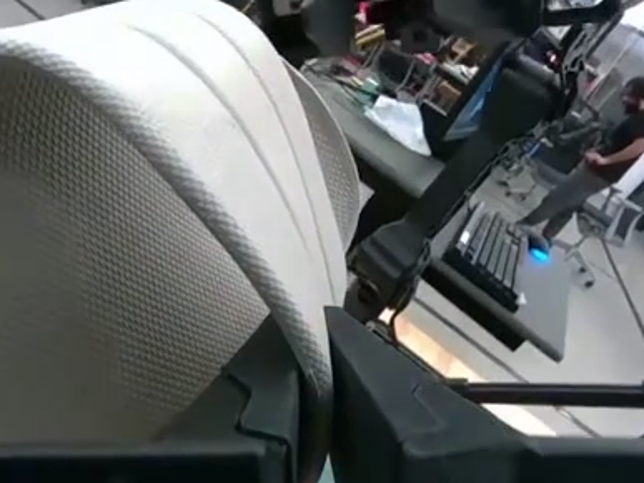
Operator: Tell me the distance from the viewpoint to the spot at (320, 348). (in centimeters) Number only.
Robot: 8.2
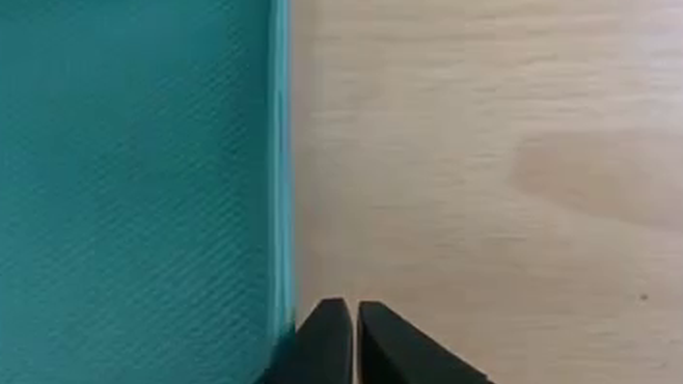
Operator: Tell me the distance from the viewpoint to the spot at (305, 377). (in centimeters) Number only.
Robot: 7.4
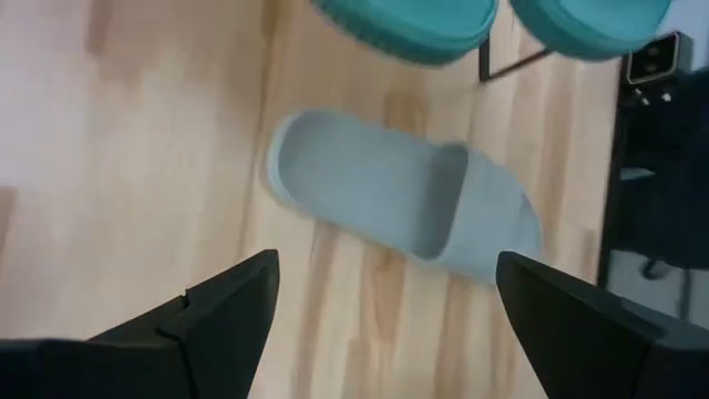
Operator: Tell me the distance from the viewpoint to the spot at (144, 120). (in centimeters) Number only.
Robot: 24.8
